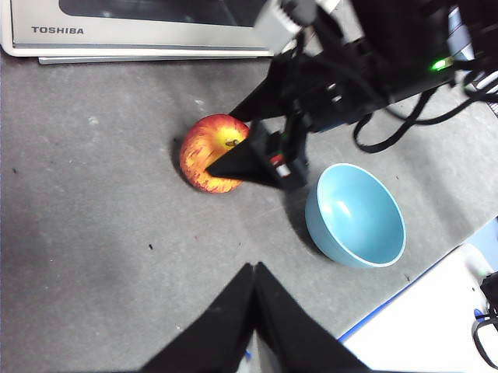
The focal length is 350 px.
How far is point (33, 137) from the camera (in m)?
0.309
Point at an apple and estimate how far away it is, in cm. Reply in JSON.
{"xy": [208, 149], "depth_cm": 32.2}
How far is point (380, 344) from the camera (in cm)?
38.3
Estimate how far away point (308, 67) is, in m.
0.286
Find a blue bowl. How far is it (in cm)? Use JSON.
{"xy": [355, 216], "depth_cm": 44.0}
